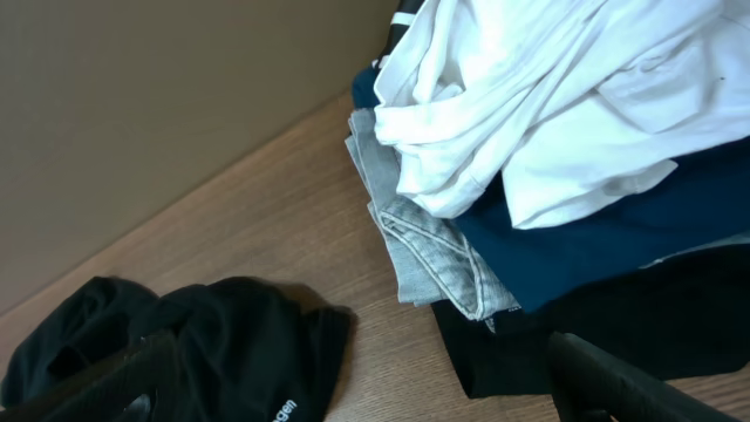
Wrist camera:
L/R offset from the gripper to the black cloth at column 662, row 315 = right 164 mm
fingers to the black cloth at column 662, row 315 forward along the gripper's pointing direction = 98 mm
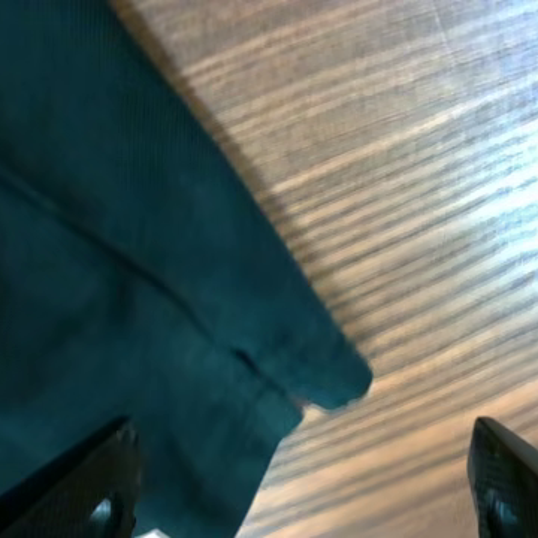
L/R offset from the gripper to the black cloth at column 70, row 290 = left 66 mm
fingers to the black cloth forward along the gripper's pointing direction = 49 mm
